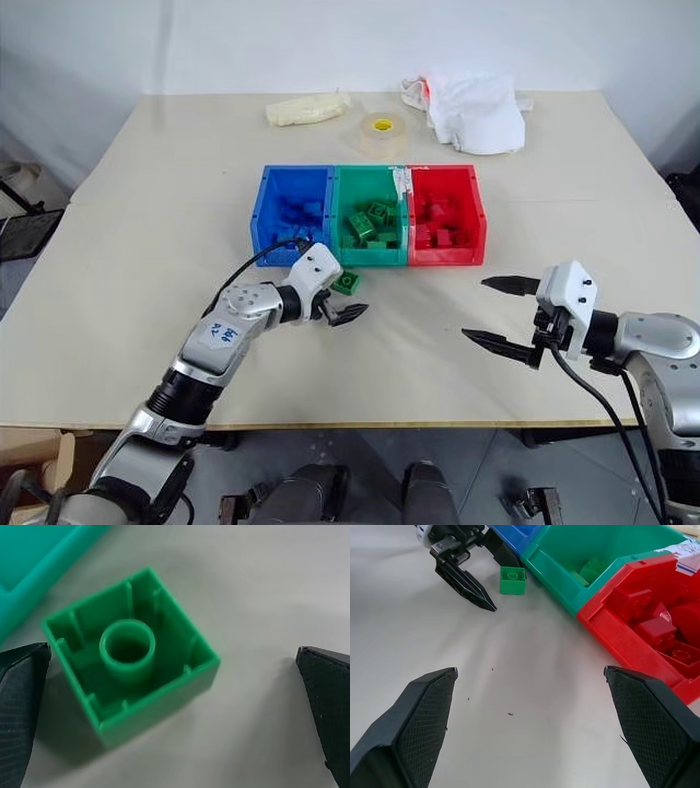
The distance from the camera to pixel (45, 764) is 9 centimetres.
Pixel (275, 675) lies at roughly 10 centimetres from the camera.
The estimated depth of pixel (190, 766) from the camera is 9 centimetres.
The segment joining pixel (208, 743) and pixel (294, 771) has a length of 2 centimetres.
